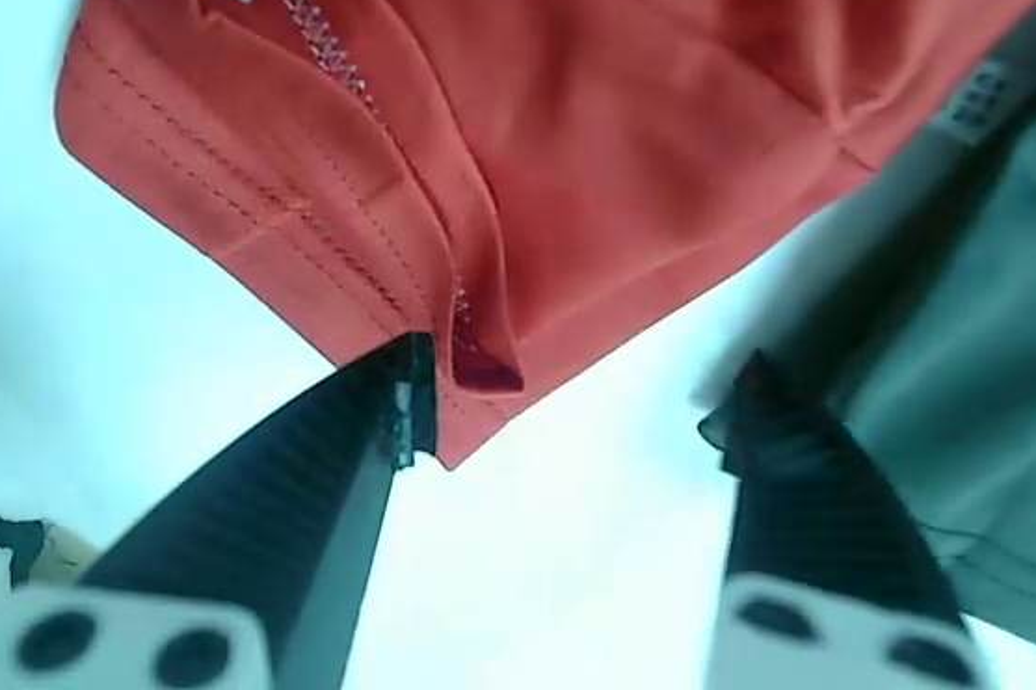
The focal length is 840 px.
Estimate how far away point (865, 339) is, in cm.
15.2
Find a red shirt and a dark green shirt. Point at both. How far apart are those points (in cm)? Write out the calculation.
Red shirt: at (577, 77), depth ≈ 14.3 cm
Dark green shirt: at (968, 393), depth ≈ 14.9 cm
Gap in the image plane ≈ 8.8 cm
Depth gap = 14.9 - 14.3 = 0.6 cm
Distance = sqrt(gap in the image plane^2 + depth gap^2) = sqrt(8.8^2 + 0.6^2) = 8.8 cm
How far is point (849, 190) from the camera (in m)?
0.151
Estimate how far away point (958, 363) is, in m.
0.147
